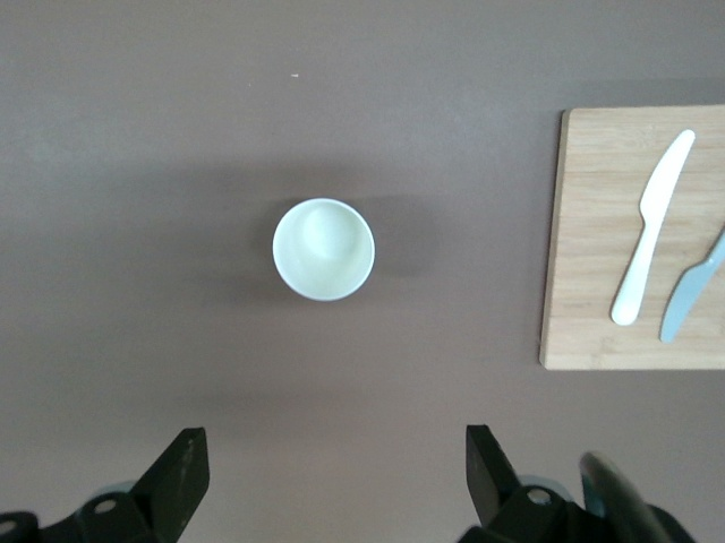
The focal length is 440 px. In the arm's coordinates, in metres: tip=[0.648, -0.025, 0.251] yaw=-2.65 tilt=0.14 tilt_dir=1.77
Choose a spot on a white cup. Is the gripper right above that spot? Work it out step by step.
White cup: pixel (323, 243)
Where the gripper would land: (361, 270)
Error right in the picture ~ -0.032 m
Error up in the picture ~ 0.029 m
Picture right, in the arm's axes = (cos(yaw), sin(yaw)) = (cos(-2.65), sin(-2.65)) = (-0.882, -0.472)
Picture up, in the arm's axes = (-sin(yaw), cos(yaw)) = (0.472, -0.882)
Move = error right * picture right + error up * picture up = -0.032 * (-0.882, -0.472) + 0.029 * (0.472, -0.882) = (0.042, -0.010) m
Target = tip + move = (0.648, -0.025) + (0.042, -0.010) = (0.690, -0.035) m
Distance to move = sqrt(0.042**2 + (-0.010)**2) = 0.043 m
Lined up (within 0.02 m)? 0.043 >= 0.02, so no
